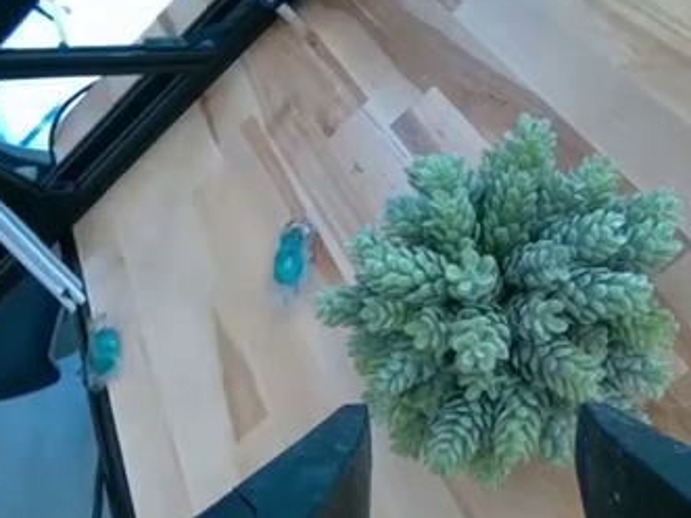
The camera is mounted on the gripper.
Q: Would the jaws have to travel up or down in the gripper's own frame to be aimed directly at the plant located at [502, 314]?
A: Down
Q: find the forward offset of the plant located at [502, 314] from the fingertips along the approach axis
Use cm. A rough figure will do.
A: 14cm
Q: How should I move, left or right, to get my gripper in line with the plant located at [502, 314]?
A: Right
